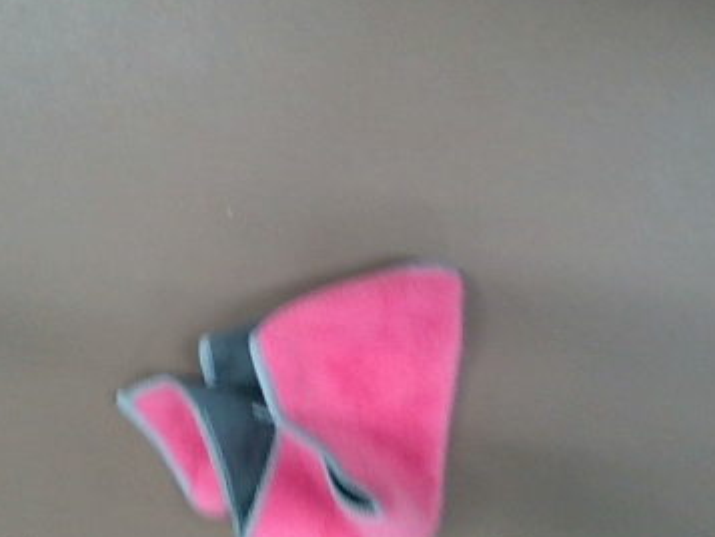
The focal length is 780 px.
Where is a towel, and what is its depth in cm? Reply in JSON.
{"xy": [307, 437], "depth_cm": 35.8}
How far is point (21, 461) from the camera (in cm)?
40.1
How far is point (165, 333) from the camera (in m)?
0.392
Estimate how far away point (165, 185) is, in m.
0.378
